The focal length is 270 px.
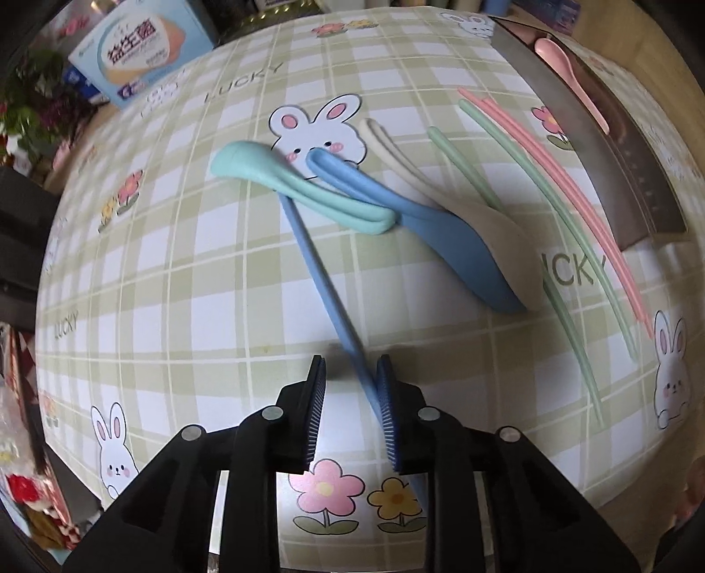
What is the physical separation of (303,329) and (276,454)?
0.260 ft

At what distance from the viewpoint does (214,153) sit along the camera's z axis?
18.1 centimetres

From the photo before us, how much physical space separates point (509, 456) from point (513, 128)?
203mm

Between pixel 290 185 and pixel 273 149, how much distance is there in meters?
0.049

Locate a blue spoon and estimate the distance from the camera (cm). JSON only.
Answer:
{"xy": [441, 238], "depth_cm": 12.7}

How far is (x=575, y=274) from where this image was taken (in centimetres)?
12.3

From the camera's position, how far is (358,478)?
4.67 inches

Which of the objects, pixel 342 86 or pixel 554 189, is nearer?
pixel 554 189

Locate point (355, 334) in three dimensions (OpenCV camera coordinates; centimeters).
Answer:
(0.2, 2.1, 13.5)

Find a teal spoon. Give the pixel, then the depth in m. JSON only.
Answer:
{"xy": [300, 190], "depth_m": 0.150}

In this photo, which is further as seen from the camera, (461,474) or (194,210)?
(194,210)

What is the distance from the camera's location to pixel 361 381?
130 mm

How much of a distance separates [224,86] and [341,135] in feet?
0.597

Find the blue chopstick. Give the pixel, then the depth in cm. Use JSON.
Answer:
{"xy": [322, 282], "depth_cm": 14.3}

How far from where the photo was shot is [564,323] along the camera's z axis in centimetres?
11.9

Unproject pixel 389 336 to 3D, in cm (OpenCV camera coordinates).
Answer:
(1.9, 2.2, 13.3)

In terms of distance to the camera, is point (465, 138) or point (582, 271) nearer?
point (582, 271)

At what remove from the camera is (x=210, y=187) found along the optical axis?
17.2 cm

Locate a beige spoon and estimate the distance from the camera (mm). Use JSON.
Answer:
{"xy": [498, 225], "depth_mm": 113}

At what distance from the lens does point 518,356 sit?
0.395 feet

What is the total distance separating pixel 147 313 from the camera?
0.158m
